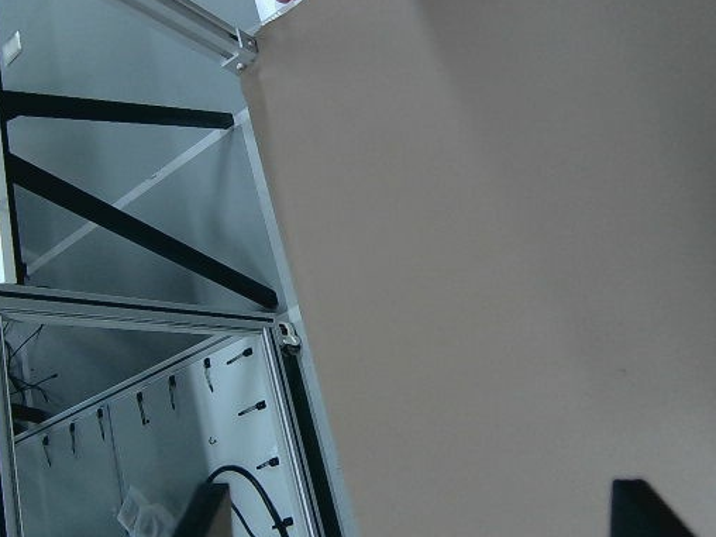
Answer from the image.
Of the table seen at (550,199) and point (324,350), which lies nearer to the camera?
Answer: Going with the table seen at (550,199).
